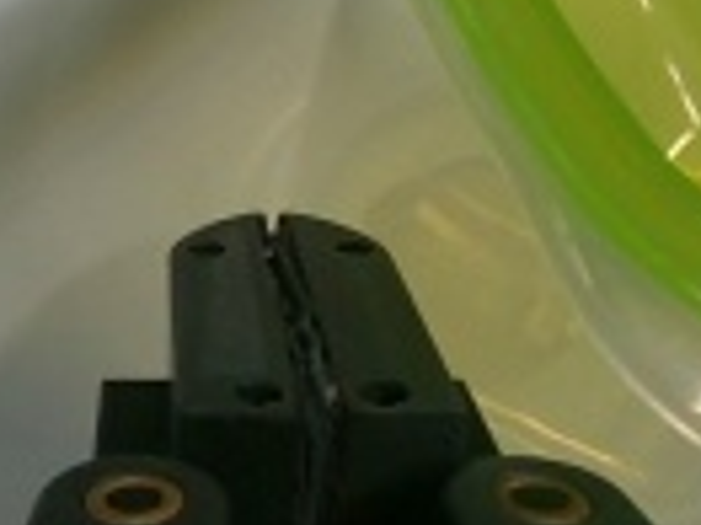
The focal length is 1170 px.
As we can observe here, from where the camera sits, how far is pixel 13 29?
0.14m

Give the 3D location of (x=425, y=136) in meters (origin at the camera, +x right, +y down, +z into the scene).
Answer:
(0.009, -0.016, 0.152)

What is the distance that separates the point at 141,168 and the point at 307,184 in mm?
20

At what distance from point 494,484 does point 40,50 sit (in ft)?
0.29

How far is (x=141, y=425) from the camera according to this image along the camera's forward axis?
86mm

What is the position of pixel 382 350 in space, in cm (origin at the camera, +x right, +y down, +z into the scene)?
(0.2, 0.7, 8.8)

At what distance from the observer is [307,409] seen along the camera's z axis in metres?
0.08

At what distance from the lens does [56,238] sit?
128 millimetres

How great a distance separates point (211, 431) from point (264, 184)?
0.07m

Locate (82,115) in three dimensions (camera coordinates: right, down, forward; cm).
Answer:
(-3.2, -1.8, 13.7)

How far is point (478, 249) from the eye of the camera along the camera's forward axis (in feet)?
0.48

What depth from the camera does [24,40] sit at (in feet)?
0.46

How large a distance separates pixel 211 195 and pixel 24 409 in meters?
0.04

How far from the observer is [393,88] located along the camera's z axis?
0.15 meters

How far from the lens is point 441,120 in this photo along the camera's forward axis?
6.19 inches

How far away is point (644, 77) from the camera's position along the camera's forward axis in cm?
18.0
